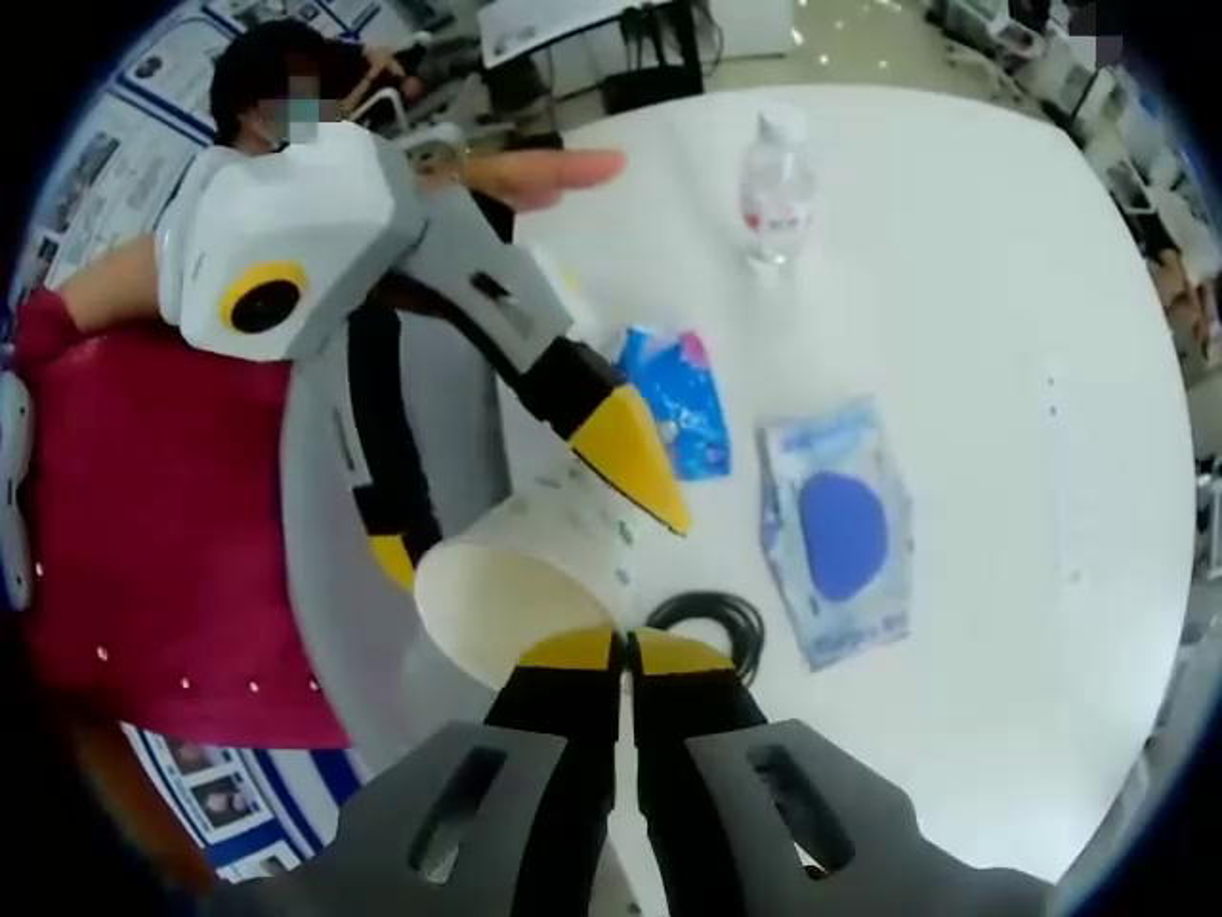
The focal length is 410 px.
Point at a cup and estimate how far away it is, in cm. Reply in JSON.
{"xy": [541, 568], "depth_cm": 10.5}
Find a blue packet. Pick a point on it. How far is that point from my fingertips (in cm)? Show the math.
Where the fingertips would meet: pixel (652, 616), depth ≈ 12.8 cm
Blue packet: pixel (663, 363), depth ≈ 33.3 cm
Ahead = object depth - fingertip depth = 33.3 - 12.8 = 20.5 cm
Right of the fingertips ≈ 2.6 cm
Down from the fingertips ≈ -12.8 cm
Total distance = √(ahead² + right² + down²) = √(20.5² + 2.6² + (-12.8)²) = 24.3 cm
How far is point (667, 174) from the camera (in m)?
0.379
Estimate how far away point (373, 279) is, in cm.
10.3
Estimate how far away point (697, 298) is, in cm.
35.7
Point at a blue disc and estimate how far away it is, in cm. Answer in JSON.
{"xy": [842, 514], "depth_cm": 29.7}
